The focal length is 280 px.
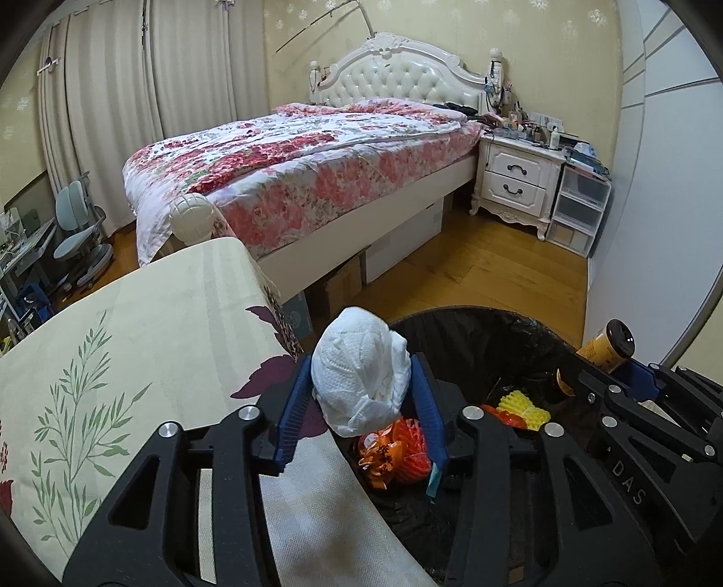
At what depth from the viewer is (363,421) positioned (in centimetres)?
9.6

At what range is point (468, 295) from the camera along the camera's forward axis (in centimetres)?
113.6

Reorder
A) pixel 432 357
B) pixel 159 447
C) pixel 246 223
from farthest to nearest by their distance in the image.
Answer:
pixel 246 223
pixel 432 357
pixel 159 447

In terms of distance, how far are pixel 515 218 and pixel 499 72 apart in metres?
1.05

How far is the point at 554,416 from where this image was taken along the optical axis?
233mm

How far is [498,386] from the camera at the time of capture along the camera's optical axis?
11.74 inches

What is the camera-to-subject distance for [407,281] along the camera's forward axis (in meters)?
1.22

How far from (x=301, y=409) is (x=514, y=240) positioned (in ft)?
5.54

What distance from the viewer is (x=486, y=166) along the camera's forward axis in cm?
144.2

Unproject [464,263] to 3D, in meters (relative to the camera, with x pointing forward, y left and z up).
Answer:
(1.308, -0.503, 0.142)

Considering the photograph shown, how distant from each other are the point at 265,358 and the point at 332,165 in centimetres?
64.6

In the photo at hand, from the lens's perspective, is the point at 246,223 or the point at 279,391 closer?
the point at 279,391

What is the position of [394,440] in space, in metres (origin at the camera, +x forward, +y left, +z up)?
(0.216, -0.028, -0.129)

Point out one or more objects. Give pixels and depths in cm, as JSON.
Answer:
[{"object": "cream floral tablecloth", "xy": [135, 343], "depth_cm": 17.6}, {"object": "crumpled white tissue wad", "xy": [361, 370], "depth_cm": 9.9}]

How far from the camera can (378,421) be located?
97mm

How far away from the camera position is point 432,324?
0.29 meters

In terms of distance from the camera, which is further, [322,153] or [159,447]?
[322,153]

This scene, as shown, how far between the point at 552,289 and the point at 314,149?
120.7 cm
